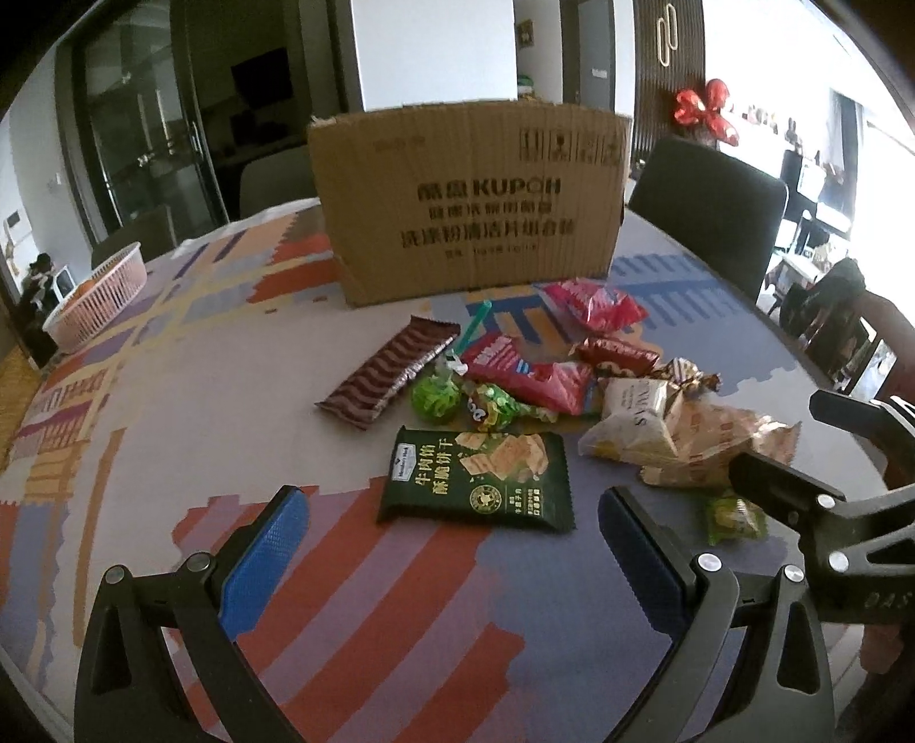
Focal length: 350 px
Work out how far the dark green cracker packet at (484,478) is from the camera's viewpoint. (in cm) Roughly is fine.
About 16 cm.

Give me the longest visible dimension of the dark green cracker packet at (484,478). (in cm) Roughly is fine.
About 9 cm.

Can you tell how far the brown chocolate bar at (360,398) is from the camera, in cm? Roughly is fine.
About 19 cm.

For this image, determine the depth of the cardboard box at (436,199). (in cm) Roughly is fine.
About 22 cm.

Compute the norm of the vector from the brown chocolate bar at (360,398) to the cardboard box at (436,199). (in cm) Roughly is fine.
About 14 cm.

